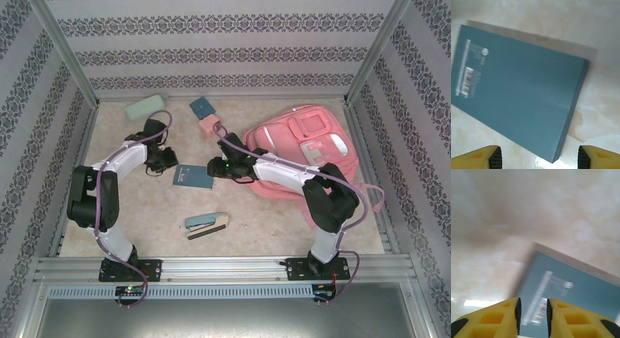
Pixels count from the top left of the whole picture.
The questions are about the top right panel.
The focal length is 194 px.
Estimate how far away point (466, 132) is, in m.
0.230
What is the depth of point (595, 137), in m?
0.158
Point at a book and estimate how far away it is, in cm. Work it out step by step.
Location: (519, 90)
Edges: (497, 131), (526, 42)
Size in the image = sqrt((526 - 497)^2 + (131 - 42)^2) = 94 px
Real size: about 9.0 cm
Depth = focal length * real size / size in the image = 194 * 9.0 / 94 = 18.6 cm
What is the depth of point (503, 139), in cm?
20.4
